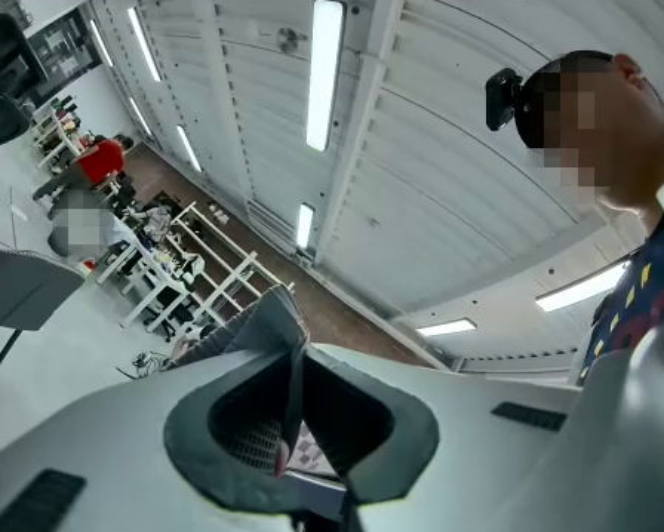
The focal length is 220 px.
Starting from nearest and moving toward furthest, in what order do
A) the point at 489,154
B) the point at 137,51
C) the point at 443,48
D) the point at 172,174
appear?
the point at 443,48, the point at 489,154, the point at 137,51, the point at 172,174

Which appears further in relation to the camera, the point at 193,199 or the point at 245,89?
the point at 193,199

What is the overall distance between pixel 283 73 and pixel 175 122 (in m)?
3.846

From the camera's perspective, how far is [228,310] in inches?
172.15

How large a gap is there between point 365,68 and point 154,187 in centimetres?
593.1

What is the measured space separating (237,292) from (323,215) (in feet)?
8.275

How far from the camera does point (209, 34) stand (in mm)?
1464

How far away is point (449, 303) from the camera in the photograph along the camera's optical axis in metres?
3.037

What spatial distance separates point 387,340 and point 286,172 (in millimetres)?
4002

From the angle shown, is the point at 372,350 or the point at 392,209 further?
the point at 372,350

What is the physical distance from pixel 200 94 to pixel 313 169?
242.3 cm

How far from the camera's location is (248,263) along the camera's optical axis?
4.239 m

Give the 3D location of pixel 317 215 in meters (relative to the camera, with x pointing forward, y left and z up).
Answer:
(3.716, 0.228, 0.853)

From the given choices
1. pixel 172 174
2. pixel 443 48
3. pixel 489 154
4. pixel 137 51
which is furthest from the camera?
pixel 172 174

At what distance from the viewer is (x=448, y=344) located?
14.718 feet

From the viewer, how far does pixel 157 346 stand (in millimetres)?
2251

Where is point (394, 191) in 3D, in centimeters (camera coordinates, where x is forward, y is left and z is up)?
(232.8, -69.5, 78.4)

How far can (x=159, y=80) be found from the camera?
2107 millimetres

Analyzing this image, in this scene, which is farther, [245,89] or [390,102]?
[245,89]

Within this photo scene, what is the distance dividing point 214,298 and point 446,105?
4381mm

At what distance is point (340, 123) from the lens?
1.966 meters

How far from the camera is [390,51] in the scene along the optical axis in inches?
46.02

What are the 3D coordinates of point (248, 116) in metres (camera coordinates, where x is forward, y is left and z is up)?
(2.565, 1.128, 2.103)
